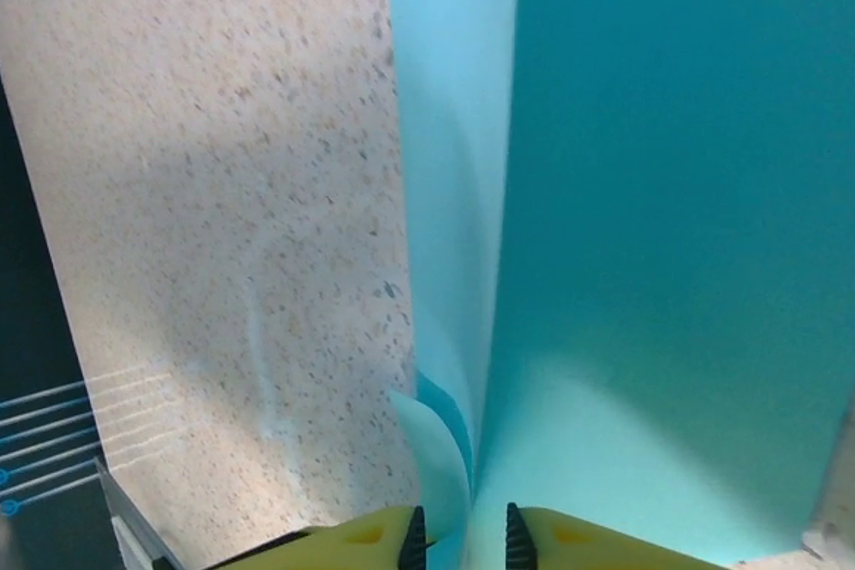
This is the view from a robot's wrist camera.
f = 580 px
The sheet at <677, 255>, relative to the gripper: left side or right side?
(a) right
(b) left
(a)
In the wrist camera image, does the gripper need to move up or down to point straight at the sheet at <677, 255>?
(a) down
(b) up
(b)
The sheet at <677, 255>: still ahead of the fingertips after they advance 40 millimeters in the direction they face?
(a) No
(b) Yes
(a)
